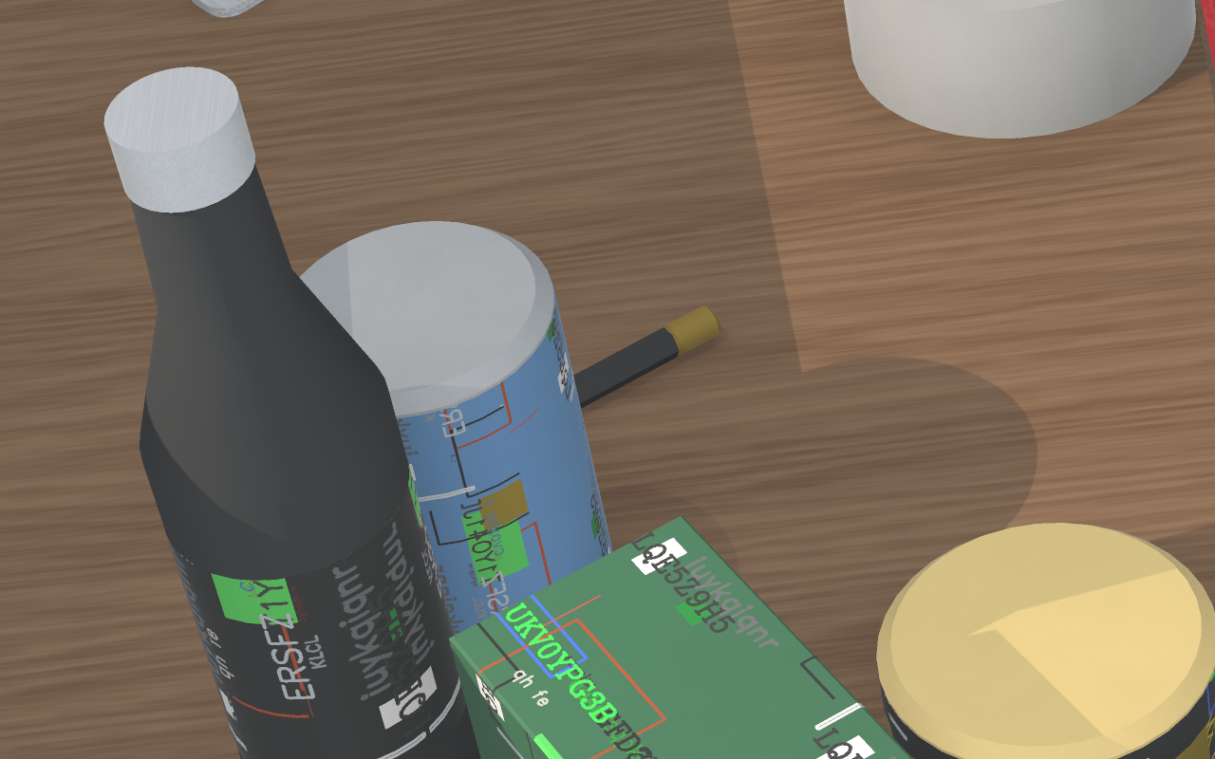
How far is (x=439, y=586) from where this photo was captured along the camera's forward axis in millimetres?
929

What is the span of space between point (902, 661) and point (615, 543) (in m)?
0.125

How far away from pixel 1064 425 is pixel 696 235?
14.4cm

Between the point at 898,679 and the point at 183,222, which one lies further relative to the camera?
the point at 898,679

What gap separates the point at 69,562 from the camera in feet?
3.516

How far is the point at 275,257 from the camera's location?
852mm

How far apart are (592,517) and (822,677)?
0.151 metres

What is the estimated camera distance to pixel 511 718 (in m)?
0.867

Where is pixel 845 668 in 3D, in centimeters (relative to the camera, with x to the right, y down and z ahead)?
(6.2, 7.6, 99.2)

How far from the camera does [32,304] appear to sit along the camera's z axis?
3.811ft

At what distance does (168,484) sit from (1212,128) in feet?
1.293

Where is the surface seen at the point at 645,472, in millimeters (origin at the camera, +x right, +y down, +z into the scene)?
(11, 26, 1061)

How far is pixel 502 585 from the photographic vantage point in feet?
3.200

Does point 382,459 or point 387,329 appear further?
point 387,329

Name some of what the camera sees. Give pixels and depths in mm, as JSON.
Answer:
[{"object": "bottle", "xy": [277, 459], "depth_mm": 864}]

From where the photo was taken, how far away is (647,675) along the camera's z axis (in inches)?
34.08

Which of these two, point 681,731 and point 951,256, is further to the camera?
point 951,256

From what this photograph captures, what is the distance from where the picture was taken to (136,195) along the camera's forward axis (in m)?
0.832
